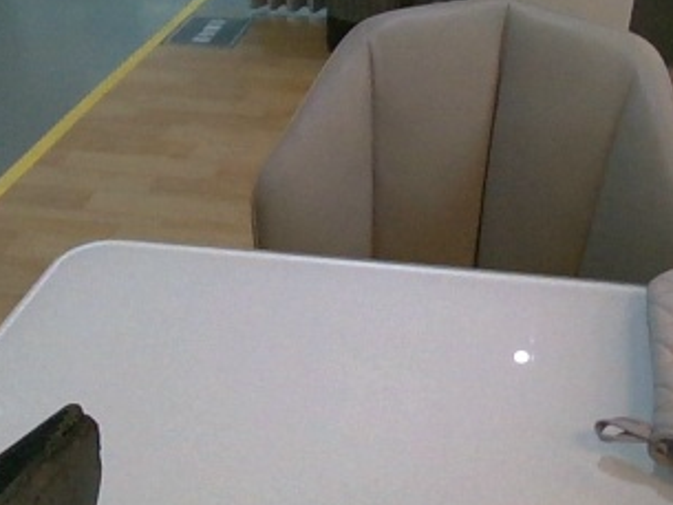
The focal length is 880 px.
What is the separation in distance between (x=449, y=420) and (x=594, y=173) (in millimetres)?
367

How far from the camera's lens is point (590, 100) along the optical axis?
0.847 metres

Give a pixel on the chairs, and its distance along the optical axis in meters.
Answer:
(486, 140), 0.889 meters

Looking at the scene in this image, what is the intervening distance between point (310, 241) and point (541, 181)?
0.796ft

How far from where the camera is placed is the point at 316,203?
88.9 cm

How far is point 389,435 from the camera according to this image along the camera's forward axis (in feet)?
1.991

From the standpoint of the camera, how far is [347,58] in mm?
874

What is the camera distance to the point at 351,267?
0.823 m

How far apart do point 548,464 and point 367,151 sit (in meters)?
0.417

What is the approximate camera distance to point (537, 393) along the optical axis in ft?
2.108

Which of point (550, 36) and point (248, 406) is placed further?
point (550, 36)

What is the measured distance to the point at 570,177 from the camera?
2.880ft

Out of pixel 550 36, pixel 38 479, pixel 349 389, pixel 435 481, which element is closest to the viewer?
pixel 38 479

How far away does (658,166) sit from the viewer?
2.737 feet

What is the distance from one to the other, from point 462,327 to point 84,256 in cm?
35.8

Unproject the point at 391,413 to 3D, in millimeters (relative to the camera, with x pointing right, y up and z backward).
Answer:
(40, -115, -628)

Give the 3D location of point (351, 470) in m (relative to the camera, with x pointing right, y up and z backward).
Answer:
(0.011, -0.143, -0.577)

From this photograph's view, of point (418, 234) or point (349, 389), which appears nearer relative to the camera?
point (349, 389)
